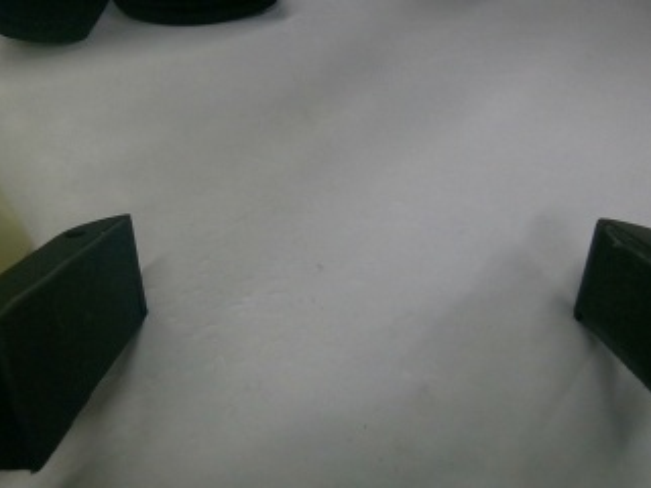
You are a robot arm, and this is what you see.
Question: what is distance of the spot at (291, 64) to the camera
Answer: 0.124 m

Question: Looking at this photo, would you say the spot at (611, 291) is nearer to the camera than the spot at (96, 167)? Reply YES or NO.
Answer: YES

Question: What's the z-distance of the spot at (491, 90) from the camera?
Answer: 0.122 m

